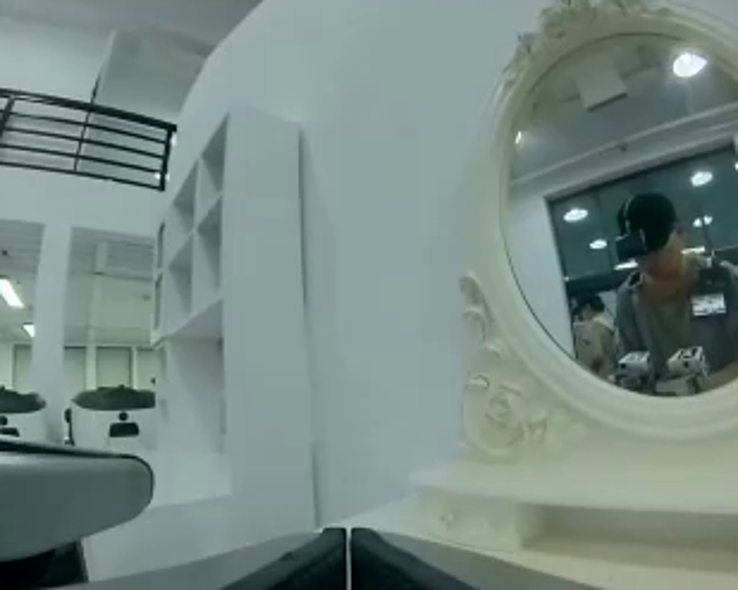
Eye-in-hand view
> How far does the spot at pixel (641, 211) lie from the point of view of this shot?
465 mm
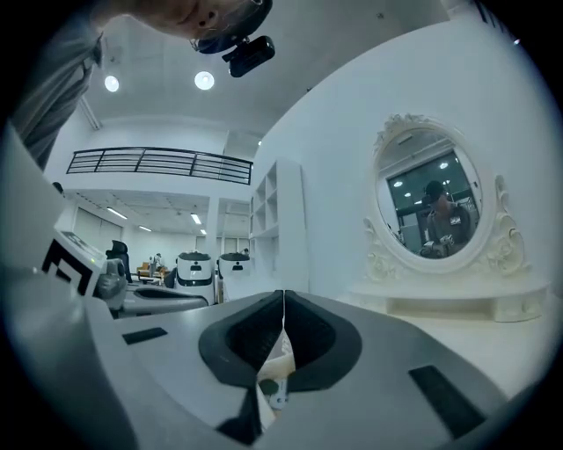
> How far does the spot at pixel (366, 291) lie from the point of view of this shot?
463 mm
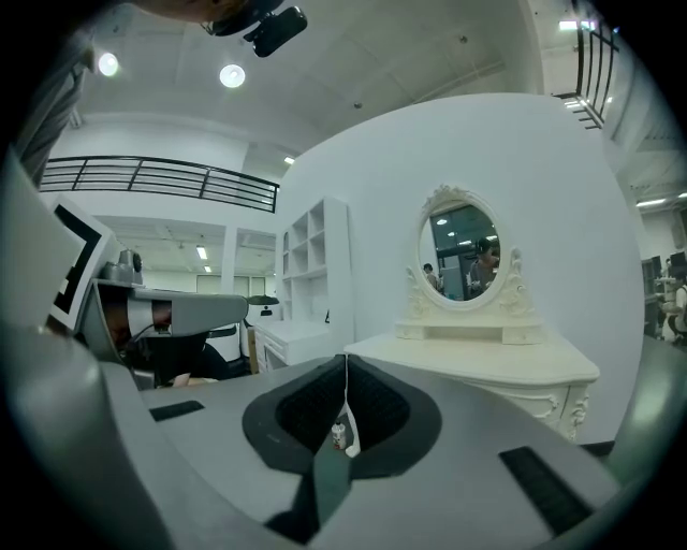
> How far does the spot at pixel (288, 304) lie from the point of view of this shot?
1841 mm
